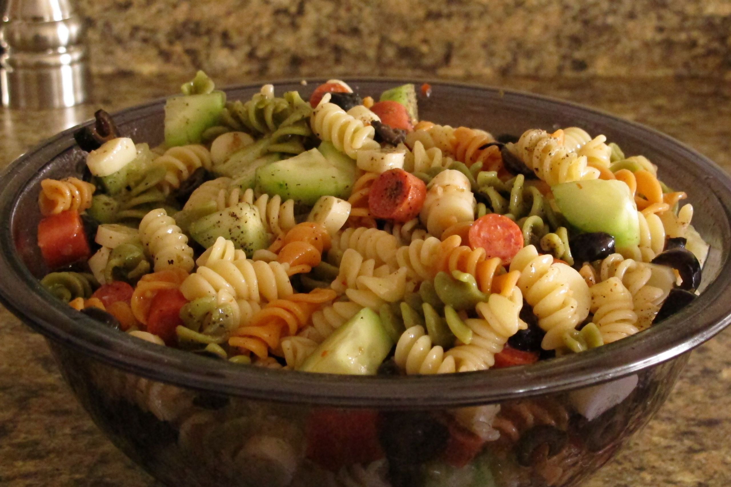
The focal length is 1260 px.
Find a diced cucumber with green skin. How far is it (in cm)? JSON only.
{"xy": [308, 177], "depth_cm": 50.2}
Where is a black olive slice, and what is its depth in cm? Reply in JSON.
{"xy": [539, 441], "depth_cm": 40.2}
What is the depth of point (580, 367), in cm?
38.2
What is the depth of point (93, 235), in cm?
50.9
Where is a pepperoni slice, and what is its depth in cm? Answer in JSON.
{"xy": [396, 196], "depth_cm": 48.1}
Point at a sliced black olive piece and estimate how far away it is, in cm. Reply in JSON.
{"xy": [411, 436], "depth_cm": 38.4}
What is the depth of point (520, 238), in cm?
46.1
